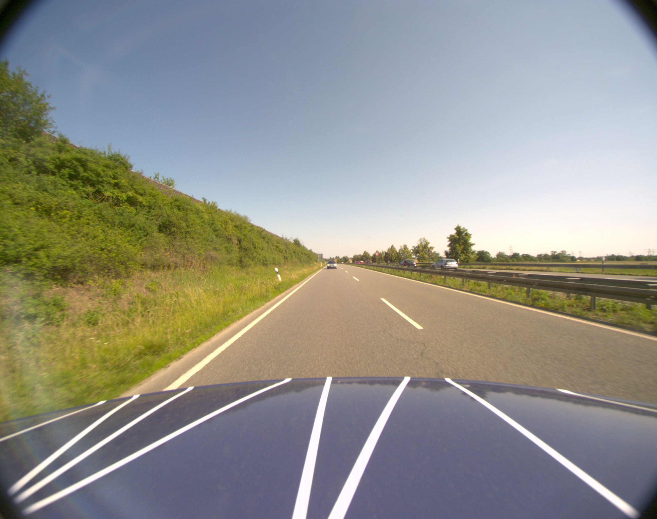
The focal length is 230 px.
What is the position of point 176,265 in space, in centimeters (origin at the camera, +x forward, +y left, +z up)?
(1040, 692, -14)

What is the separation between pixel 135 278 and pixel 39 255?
3.01 metres

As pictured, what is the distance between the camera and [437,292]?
35.7 ft

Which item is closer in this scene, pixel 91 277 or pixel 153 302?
pixel 91 277

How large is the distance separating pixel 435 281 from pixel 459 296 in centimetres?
574

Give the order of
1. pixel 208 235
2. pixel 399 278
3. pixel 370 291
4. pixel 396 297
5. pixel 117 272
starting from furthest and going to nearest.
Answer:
1. pixel 399 278
2. pixel 208 235
3. pixel 370 291
4. pixel 396 297
5. pixel 117 272

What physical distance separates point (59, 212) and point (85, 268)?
2.02 m

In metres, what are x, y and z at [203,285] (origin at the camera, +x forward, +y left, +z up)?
(11.10, 6.09, -1.11)

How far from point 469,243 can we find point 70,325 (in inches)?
1816

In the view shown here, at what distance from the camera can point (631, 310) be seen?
5846 mm

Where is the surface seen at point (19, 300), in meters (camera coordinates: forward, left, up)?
(4.29, 5.78, -0.71)

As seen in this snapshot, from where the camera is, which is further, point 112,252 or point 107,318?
point 112,252

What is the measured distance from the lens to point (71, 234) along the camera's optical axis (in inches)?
265

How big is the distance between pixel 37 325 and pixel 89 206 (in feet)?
17.6

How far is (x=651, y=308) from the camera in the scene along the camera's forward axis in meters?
4.72

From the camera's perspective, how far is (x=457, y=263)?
84.3 feet

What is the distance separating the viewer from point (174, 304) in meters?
6.85

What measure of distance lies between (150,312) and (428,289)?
11.5 metres

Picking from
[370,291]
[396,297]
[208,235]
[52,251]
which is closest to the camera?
[52,251]

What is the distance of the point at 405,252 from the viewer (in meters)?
68.7

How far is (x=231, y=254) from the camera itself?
1650cm

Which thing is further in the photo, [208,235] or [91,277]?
[208,235]

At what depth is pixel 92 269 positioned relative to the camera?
268 inches
